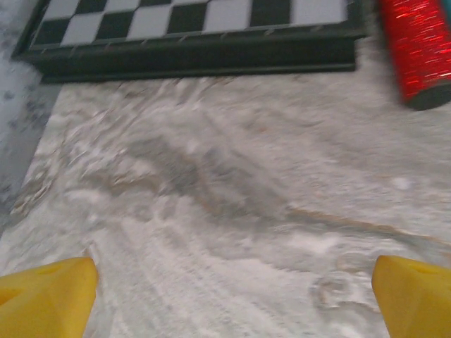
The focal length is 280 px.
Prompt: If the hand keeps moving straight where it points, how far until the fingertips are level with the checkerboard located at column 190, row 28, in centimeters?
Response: 22.1 centimeters

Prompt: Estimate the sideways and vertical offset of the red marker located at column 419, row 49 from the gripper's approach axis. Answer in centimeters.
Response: Right: 14.3 centimeters / up: 6.4 centimeters

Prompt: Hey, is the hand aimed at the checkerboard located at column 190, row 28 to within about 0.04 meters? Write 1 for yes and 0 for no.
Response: 0

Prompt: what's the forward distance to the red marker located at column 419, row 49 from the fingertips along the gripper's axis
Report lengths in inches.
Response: 6.4 inches

